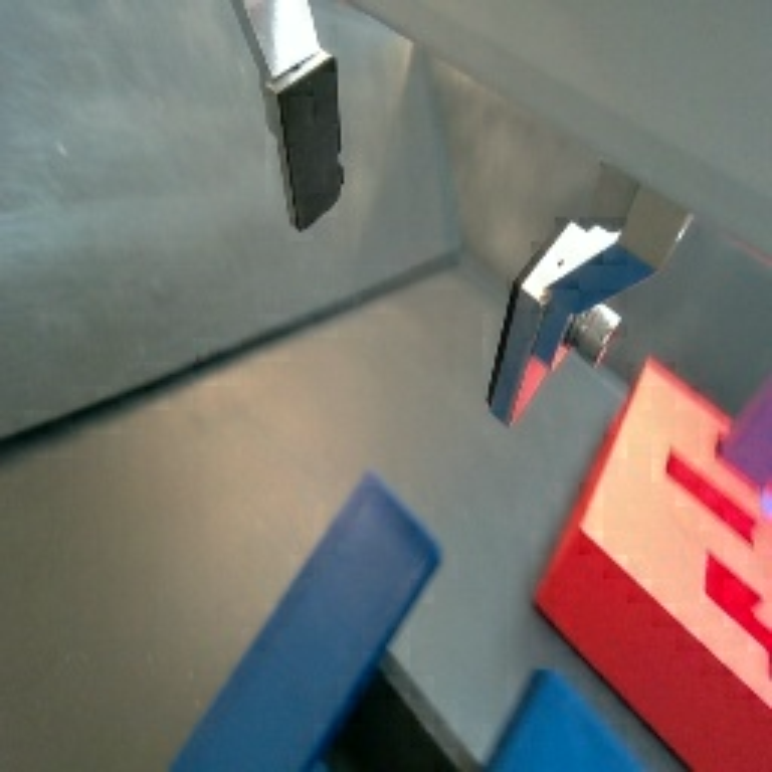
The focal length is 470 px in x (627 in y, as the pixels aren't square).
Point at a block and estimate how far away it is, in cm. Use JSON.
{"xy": [330, 631], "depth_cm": 14.0}
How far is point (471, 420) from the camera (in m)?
0.36
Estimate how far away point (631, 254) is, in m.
0.09
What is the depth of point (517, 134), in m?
0.52
